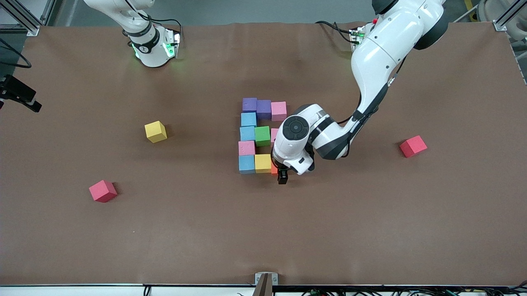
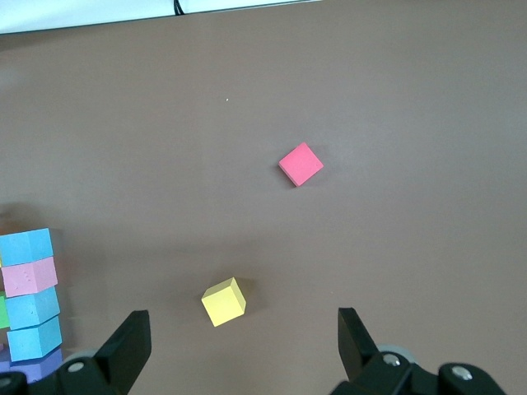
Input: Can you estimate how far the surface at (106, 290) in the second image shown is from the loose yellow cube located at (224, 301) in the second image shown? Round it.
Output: Approximately 0.27m
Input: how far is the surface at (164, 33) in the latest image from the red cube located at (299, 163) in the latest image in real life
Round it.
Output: Approximately 0.39m
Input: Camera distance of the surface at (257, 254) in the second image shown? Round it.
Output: Approximately 0.65m
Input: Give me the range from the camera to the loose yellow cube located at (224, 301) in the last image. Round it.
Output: Approximately 0.60m
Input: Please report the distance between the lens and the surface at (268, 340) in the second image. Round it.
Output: Approximately 0.66m
